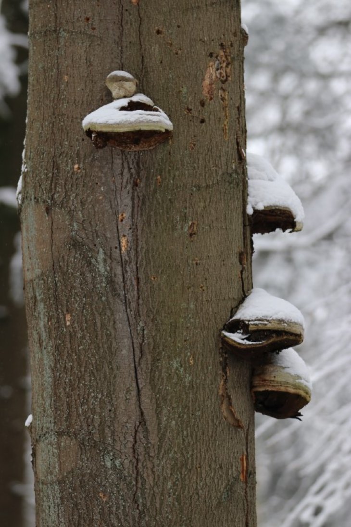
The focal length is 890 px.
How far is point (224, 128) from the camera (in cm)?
169.0
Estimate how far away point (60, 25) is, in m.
1.67
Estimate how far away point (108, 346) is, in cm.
157.1
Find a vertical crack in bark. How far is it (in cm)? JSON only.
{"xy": [225, 395], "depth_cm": 162.8}
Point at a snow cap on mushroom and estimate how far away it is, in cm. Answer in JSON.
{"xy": [128, 124], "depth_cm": 151.8}
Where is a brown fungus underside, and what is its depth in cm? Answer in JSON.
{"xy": [132, 135], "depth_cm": 155.3}
